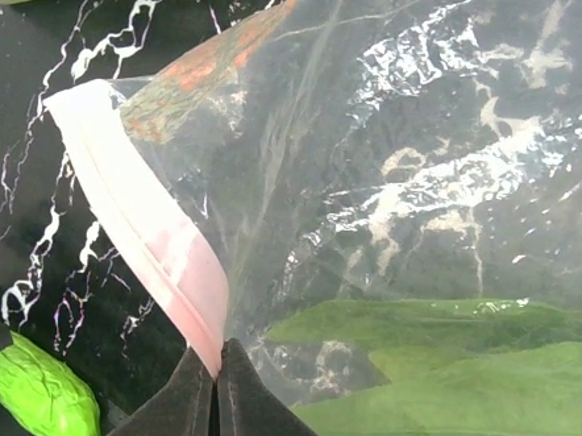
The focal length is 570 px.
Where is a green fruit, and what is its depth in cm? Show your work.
Location: (30, 382)
Edges: (14, 418), (64, 364)
Size in the image = sqrt((64 - 14)^2 + (418 - 364)^2) = 74 px
True size: about 4.5 cm
Distance = focal length * true size / size in the image = 570 * 4.5 / 74 = 34.7 cm
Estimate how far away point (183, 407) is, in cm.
9.8
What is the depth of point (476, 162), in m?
0.28
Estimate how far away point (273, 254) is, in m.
0.30
